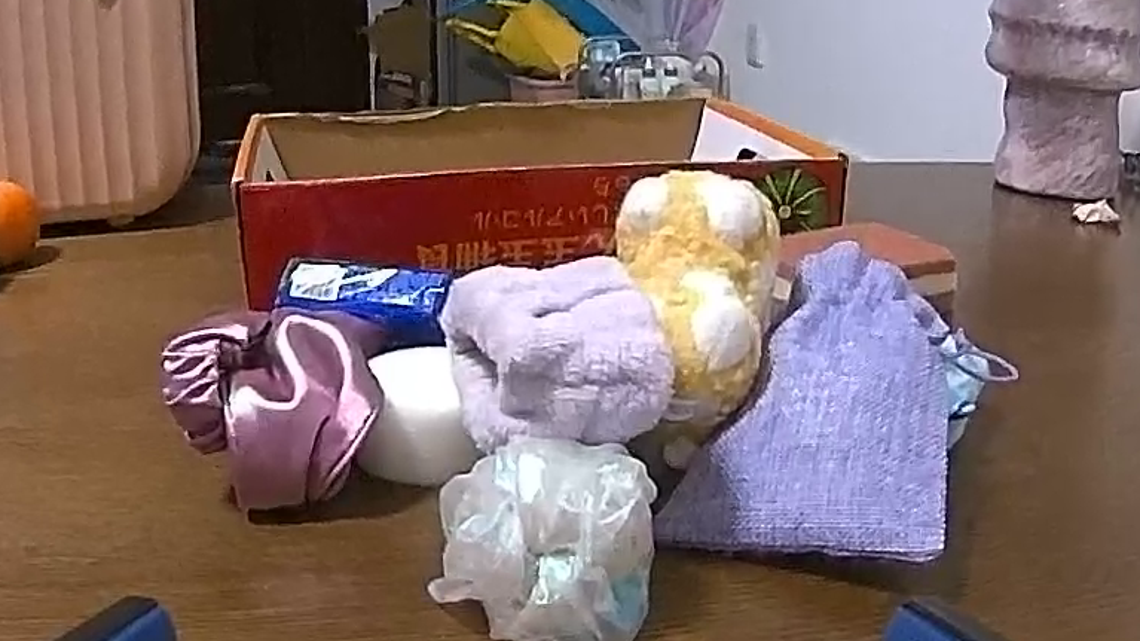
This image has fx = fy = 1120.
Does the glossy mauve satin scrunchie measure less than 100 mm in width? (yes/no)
yes
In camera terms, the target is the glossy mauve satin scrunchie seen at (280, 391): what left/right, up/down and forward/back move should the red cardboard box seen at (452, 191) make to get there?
left: 45 mm, down: 91 mm, back: 181 mm
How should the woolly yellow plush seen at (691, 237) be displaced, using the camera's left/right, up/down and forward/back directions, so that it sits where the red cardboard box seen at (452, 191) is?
left: 96 mm, up: 37 mm, forward: 165 mm
